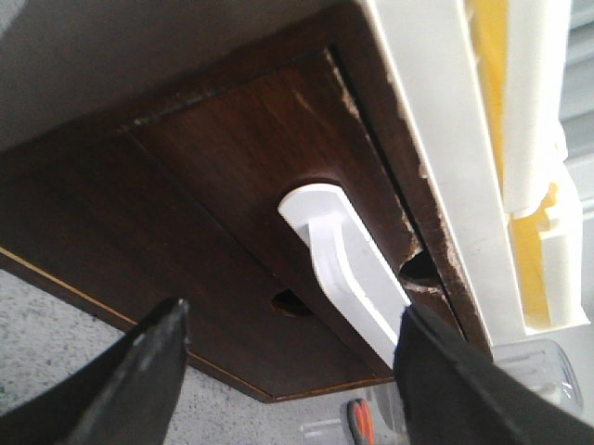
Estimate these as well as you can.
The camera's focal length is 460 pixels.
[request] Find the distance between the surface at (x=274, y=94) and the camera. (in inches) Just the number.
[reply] 6.1
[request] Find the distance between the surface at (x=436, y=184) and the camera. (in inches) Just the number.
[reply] 8.2
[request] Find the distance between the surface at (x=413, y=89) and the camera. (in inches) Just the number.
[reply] 6.6
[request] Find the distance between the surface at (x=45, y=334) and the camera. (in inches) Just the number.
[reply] 9.6
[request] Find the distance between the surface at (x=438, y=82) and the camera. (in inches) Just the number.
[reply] 6.5
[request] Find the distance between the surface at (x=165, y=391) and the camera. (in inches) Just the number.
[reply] 3.6
